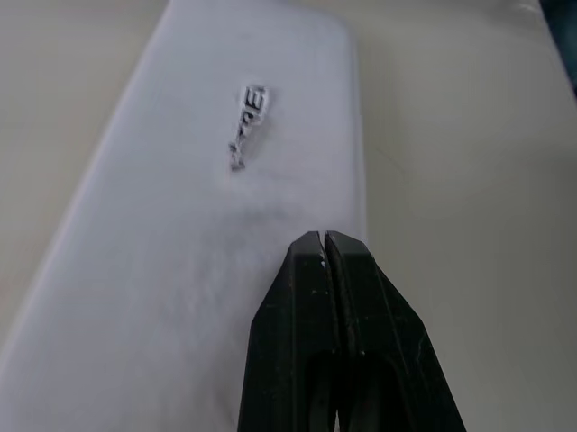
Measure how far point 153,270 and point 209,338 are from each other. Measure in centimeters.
Around 2.3 cm, point to point.
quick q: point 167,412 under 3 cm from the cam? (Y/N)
N
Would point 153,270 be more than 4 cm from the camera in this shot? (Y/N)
Y
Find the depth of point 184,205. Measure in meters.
Somewhere near 0.102 m.
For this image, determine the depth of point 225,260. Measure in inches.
Maybe 3.8 in.
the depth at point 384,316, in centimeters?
About 6.4 cm.
